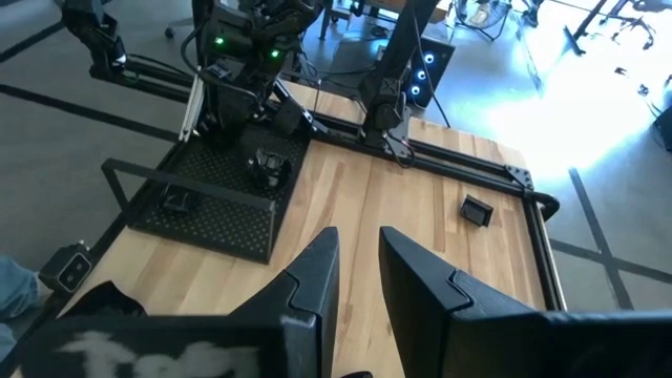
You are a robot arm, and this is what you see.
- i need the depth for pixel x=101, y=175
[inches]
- ~61.0 inches
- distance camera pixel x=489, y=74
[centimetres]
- ~306.5 centimetres
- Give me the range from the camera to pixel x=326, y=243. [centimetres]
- ~9.3 centimetres
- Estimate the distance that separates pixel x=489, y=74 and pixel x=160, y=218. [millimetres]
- ~3203 millimetres
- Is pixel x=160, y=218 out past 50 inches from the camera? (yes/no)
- No
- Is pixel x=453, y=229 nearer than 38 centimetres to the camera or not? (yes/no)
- No
